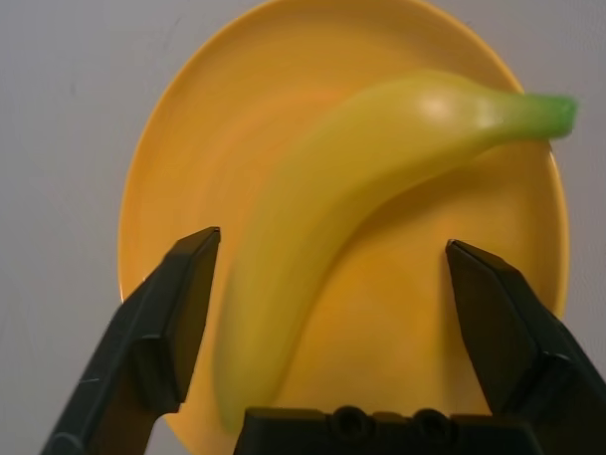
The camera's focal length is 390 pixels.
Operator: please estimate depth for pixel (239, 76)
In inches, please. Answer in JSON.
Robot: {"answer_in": 6.6}
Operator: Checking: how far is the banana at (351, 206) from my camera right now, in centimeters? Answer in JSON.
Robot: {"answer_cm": 11.7}
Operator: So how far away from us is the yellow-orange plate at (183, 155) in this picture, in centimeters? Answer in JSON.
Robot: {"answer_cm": 18.1}
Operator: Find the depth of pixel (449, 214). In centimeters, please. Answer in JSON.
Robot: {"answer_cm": 12.5}
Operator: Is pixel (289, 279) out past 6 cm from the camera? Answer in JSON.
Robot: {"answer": true}
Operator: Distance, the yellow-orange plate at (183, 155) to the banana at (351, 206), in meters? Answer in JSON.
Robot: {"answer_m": 0.098}
